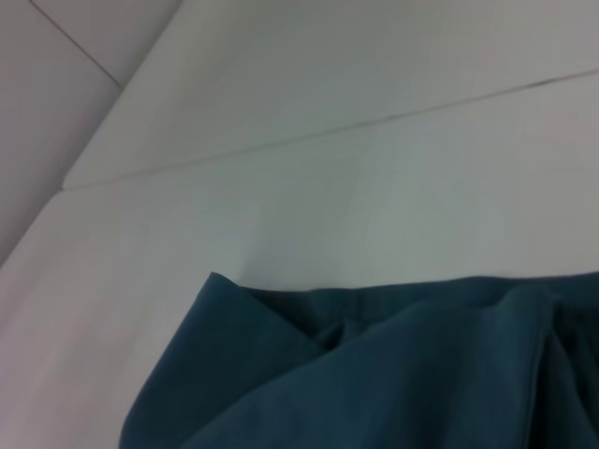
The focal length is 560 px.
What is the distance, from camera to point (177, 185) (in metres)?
0.611

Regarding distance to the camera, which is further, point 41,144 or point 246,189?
point 41,144

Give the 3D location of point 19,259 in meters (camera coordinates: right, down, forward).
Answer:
(-0.385, 0.043, 0.772)

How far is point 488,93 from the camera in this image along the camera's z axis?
39.7cm

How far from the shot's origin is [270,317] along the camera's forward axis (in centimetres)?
37.0

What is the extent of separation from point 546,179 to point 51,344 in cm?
47.7

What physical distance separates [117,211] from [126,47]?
0.433 meters

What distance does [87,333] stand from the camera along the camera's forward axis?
0.535m

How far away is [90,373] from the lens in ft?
1.602

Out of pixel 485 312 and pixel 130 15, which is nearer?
pixel 485 312

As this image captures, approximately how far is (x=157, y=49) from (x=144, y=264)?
56.5cm

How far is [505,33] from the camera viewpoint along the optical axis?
42.7 centimetres

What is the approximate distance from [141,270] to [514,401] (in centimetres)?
38.7

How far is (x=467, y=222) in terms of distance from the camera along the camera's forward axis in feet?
1.106

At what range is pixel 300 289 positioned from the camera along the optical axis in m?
0.389

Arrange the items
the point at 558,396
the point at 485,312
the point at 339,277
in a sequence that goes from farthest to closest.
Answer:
the point at 339,277
the point at 485,312
the point at 558,396

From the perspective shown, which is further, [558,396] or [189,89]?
[189,89]

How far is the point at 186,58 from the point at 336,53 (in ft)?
1.185

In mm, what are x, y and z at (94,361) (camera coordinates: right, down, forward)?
(-183, 117, 497)

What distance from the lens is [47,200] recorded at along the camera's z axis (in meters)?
0.882

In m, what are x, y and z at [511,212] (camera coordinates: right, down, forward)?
(0.117, -0.008, 0.322)

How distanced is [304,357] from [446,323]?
0.304 ft

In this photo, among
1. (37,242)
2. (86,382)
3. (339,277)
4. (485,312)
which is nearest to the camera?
(485,312)
